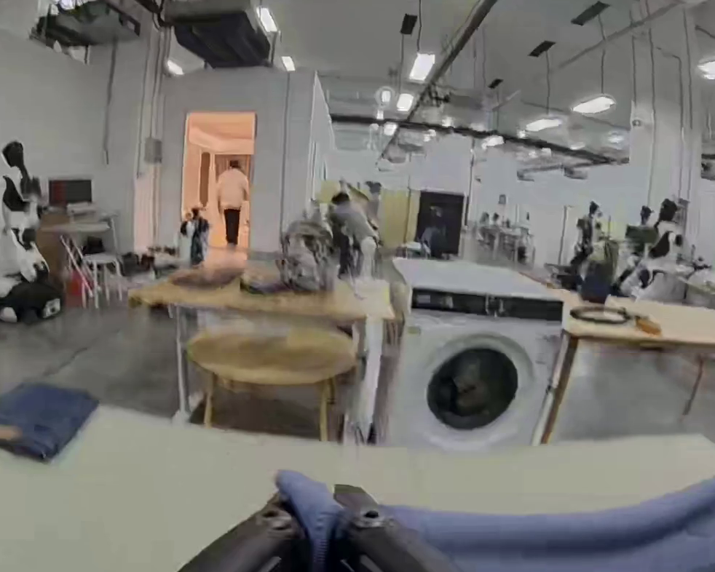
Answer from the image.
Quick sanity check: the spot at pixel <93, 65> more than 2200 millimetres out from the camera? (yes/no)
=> yes
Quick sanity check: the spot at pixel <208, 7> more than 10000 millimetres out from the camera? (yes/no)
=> no
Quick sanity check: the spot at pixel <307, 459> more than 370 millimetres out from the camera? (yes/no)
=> yes
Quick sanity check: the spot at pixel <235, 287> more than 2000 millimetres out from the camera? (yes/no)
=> no
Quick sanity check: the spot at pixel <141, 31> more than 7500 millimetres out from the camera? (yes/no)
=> no
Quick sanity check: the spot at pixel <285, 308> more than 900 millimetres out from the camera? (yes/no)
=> yes
